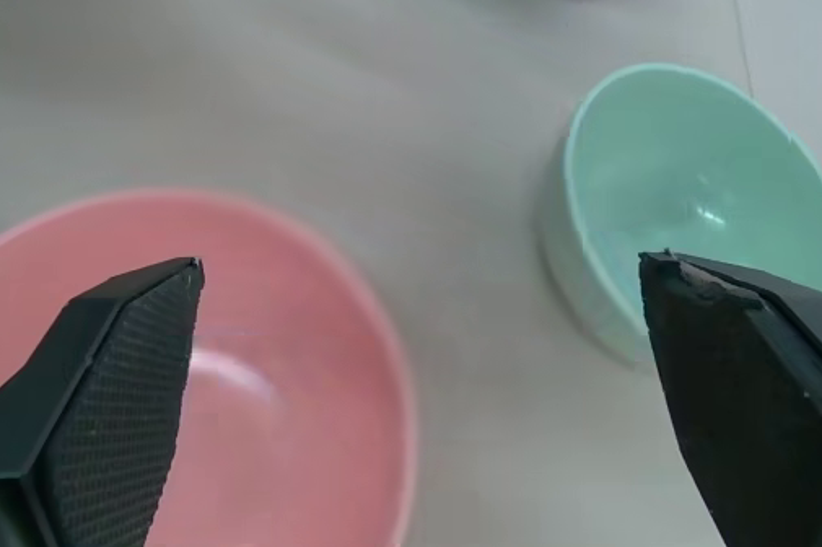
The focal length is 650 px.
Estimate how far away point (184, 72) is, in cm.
26.0
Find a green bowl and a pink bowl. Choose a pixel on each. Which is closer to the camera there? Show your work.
Green bowl: pixel (676, 163), depth ≈ 28.3 cm
Pink bowl: pixel (288, 489), depth ≈ 20.6 cm
Comparison: 20.6 < 28.3
Closer to the camera: pink bowl
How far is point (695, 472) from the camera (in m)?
0.08
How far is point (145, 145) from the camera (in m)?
0.24
